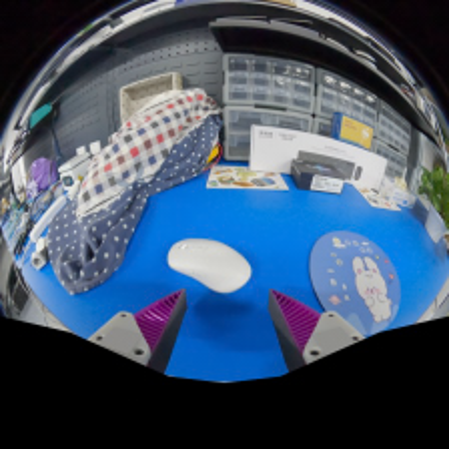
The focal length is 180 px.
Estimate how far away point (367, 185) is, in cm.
47.0
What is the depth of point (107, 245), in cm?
22.4
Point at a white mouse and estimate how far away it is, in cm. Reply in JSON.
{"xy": [213, 263], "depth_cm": 22.4}
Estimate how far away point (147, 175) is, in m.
0.37
